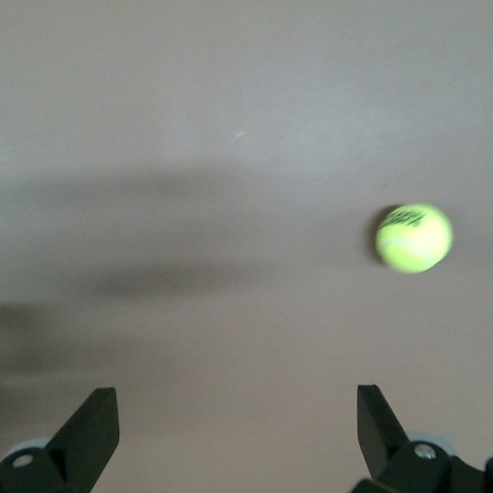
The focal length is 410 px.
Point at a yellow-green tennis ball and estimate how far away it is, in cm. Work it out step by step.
Position in the image: (413, 240)
Edges: (382, 258), (446, 216)
Apparent span = √((446 − 382)² + (258 − 216)²) = 77 px
Real span ≈ 7.4 cm
Distance = focal length × real span ÷ apparent span = 410 × 7.4 ÷ 77 = 39.4 cm
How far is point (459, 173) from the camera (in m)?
0.432
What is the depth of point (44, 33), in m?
0.380
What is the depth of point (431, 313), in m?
0.463
